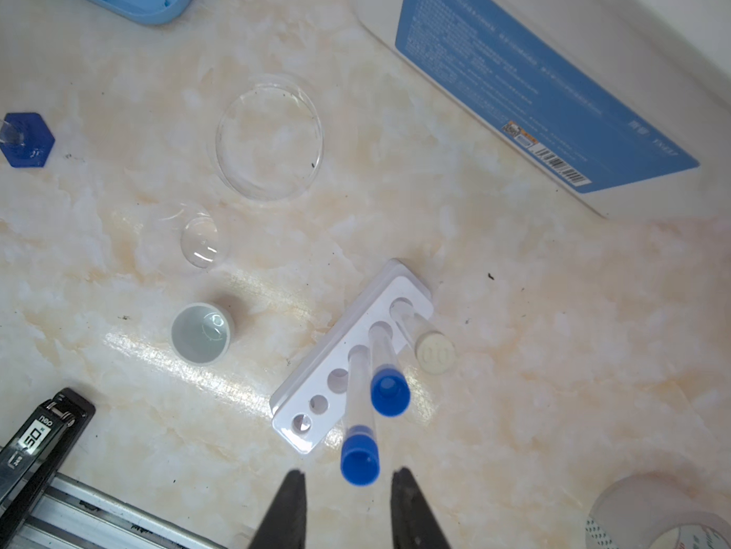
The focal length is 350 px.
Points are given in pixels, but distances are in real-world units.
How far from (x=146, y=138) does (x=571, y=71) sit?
0.976ft

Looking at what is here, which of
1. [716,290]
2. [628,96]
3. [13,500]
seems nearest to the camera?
[628,96]

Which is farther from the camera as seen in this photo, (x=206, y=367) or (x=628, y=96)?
(x=206, y=367)

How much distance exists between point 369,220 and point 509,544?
0.972 ft

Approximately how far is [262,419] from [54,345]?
0.601 feet

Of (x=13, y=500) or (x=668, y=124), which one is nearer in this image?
(x=668, y=124)

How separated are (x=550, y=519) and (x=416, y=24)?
0.389 metres

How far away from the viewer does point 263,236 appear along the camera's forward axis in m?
0.291

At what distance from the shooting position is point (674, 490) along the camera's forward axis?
305 mm

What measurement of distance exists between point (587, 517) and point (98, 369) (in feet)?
1.456

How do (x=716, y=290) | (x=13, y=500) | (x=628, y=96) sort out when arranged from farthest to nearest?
1. (x=716, y=290)
2. (x=13, y=500)
3. (x=628, y=96)

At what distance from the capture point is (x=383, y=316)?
25.1cm

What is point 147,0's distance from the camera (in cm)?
27.6

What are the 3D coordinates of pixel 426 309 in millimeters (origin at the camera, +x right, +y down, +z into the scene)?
(42, 24, 254)

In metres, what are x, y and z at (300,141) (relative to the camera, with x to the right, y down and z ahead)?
(-0.055, -0.101, 0.291)

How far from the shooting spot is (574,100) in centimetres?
20.8

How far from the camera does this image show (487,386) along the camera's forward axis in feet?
1.015

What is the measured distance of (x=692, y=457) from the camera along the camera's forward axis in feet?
1.067

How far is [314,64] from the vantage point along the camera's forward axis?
0.290 meters

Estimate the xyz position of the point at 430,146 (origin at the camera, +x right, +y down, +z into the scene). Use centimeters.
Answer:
(5.3, -9.8, 29.9)

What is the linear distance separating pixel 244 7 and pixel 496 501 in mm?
443

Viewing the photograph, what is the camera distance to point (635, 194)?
0.248 meters

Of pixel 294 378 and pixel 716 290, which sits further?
pixel 716 290
